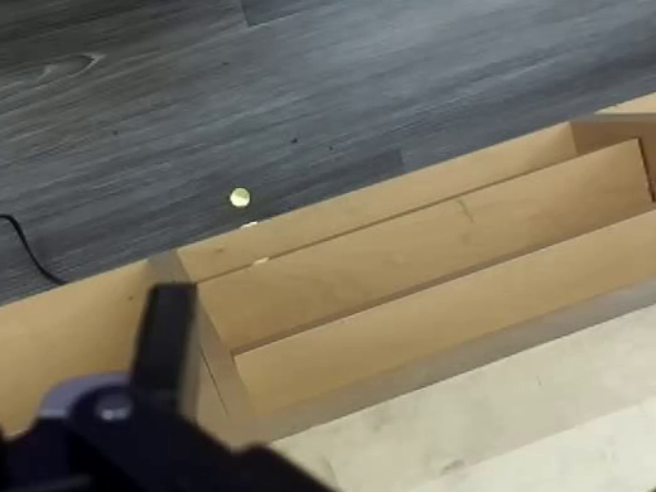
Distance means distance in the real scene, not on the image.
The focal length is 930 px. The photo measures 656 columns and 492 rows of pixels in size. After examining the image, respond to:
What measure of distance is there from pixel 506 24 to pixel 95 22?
2.021 ft

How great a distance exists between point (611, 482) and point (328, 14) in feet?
3.319

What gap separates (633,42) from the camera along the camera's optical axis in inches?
58.15

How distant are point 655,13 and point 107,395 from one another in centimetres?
152.0

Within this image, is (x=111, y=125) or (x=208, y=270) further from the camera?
(x=111, y=125)

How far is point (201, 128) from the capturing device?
1324 mm

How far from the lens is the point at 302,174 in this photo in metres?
1.369

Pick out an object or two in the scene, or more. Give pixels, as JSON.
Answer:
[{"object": "shelf", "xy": [473, 261]}]

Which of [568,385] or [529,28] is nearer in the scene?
[568,385]

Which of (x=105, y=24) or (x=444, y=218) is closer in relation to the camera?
(x=444, y=218)

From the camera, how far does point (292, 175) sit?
136.5 centimetres

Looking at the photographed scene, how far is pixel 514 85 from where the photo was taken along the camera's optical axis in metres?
1.437

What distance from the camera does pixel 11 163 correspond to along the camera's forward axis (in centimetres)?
126.6

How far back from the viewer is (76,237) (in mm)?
1299

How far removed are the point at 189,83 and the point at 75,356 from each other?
19.74 inches

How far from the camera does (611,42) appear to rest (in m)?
1.469

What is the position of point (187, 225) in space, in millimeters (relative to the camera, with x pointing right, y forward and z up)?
(-206, 1335, 31)

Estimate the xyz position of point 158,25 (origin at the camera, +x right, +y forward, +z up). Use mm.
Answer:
(-241, 1293, 312)
